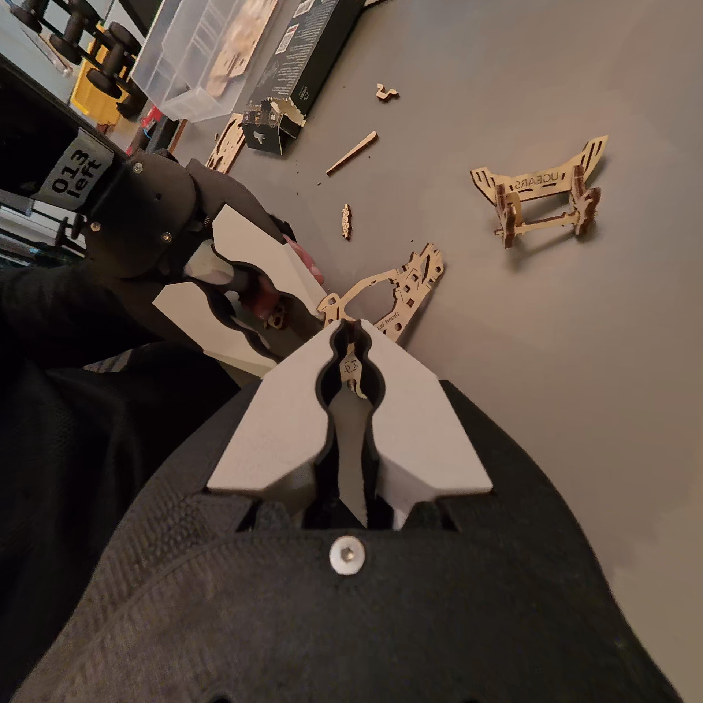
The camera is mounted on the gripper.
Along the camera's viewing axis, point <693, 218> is 11.7 centimetres out.
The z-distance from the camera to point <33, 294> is 26.9 centimetres.
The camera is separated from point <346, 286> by 22.1 centimetres.
